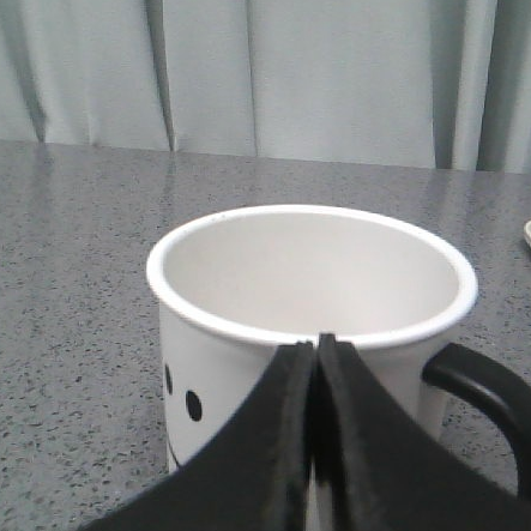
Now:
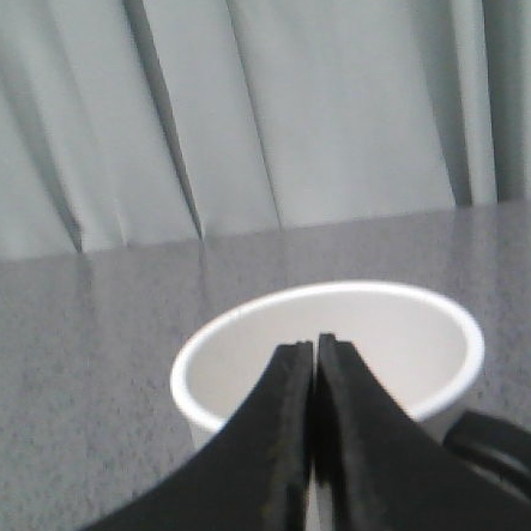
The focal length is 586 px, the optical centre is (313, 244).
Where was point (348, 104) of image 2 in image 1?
[349, 41]
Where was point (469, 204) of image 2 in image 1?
[448, 166]
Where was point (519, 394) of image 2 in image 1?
[477, 347]
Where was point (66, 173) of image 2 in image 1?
[39, 55]
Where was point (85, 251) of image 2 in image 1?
[47, 142]
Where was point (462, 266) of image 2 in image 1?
[434, 223]
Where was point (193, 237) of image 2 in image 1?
[164, 149]
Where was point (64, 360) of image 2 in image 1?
[14, 242]
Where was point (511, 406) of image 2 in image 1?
hidden
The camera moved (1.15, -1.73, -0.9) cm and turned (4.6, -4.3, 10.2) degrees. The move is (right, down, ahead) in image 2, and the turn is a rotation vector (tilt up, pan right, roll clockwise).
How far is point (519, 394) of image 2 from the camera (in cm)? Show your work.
In image 1: (477, 347)
Lens distortion: small
With the camera's turn undone = (477, 347) rotated by (-4.6, 4.3, -10.2) degrees = (549, 363)
Shift in y = 363 - 394 = -31 px
Pixels from centre = 363 - 244 = 119 px
Depth = (focal length · move down - pixels from centre · move ahead) / shift = (586 · (-1.73) - 119 · (-0.9)) / (-31) = (-1013.78 - (-107.1)) / (-31) = -906.68 / (-31) = 29.2 cm
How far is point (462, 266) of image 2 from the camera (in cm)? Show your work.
In image 1: (434, 223)
Lens distortion: small
With the camera's turn undone = (434, 223) rotated by (-4.6, 4.3, -10.2) degrees = (479, 244)
Shift in y = 244 - 266 = -22 px
Pixels from centre = 244 - 244 = 0 px
Depth = (focal length · move down - pixels from centre · move ahead) / shift = (586 · (-1.73) - 0 · (-0.9)) / (-22) = (-1013.78 - 0) / (-22) = -1013.78 / (-22) = 46.1 cm
